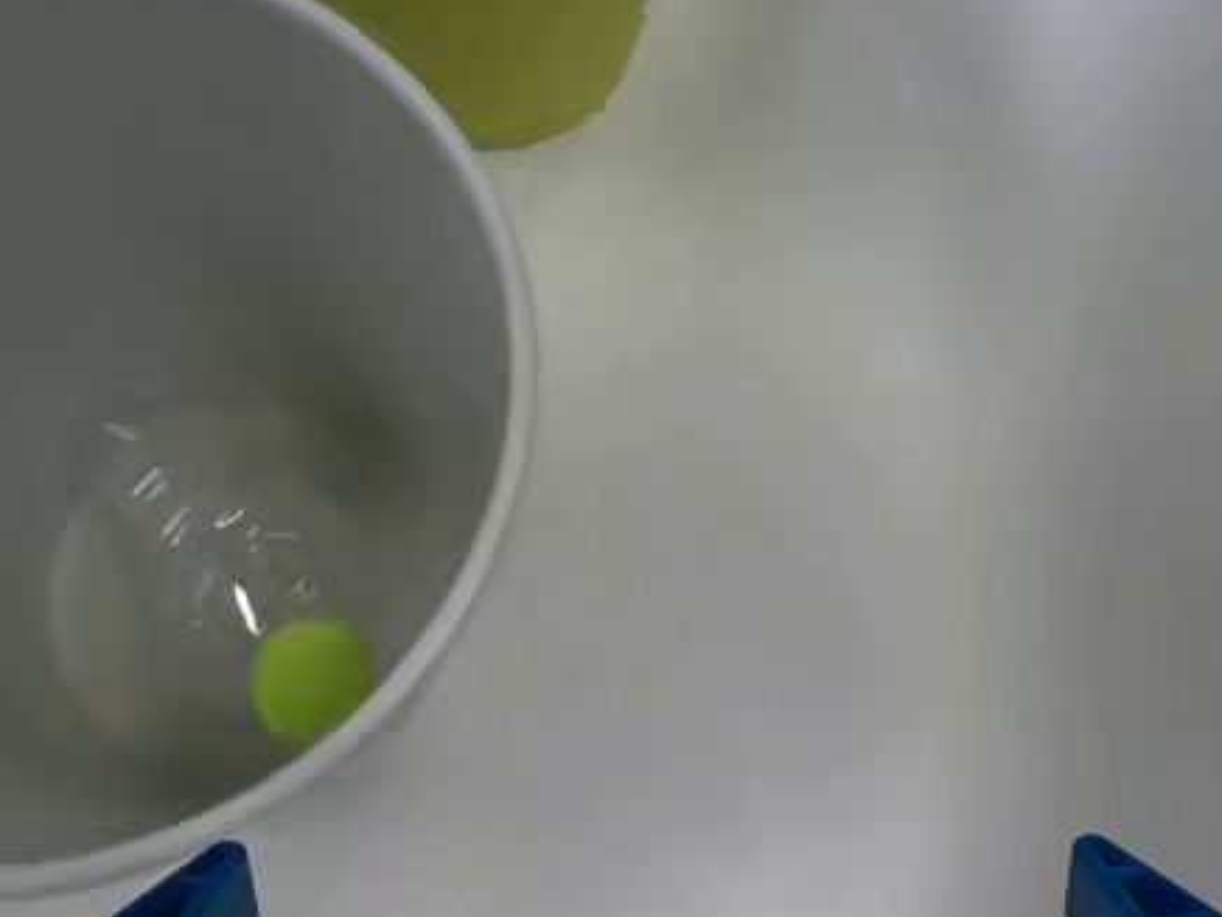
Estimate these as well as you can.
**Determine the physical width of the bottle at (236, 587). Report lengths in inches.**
3.6in

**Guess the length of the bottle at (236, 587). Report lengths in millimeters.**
139mm

